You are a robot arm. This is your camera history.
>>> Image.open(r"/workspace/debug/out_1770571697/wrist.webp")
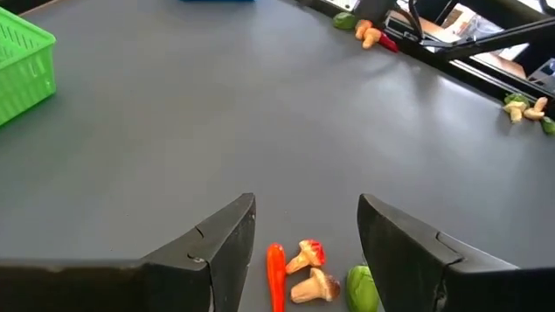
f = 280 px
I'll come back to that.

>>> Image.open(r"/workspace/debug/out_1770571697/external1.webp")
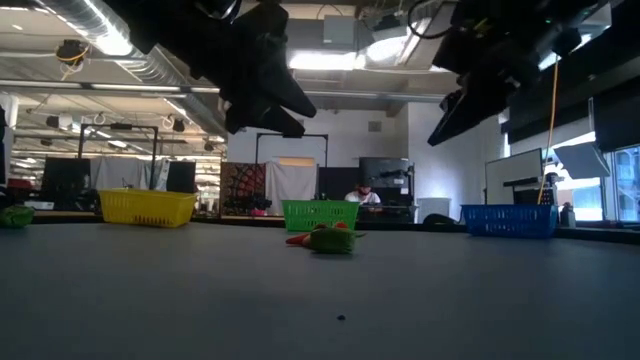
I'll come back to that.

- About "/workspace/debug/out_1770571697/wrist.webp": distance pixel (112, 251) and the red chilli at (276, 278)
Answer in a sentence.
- The red chilli at (276, 278) lies at a distance from pixel (112, 251) of about 12.2 cm.
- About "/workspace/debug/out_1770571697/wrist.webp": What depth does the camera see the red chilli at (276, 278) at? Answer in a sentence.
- In camera coordinates, the red chilli at (276, 278) has a depth of 21.4 cm.
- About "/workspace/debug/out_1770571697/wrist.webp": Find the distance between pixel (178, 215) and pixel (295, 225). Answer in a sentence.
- In the real scene, pixel (178, 215) and pixel (295, 225) are separated by 10.1 cm, point to point.
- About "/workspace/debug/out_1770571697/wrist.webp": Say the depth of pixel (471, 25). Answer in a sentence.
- The distance between the lens and pixel (471, 25) is 221.3 cm.
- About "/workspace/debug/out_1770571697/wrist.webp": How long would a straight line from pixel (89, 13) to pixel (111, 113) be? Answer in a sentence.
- The segment joining pixel (89, 13) and pixel (111, 113) has a length of 16.3 cm.
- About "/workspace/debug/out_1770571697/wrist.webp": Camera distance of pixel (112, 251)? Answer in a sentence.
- The camera's distance to pixel (112, 251) comes out to 20.5 cm.
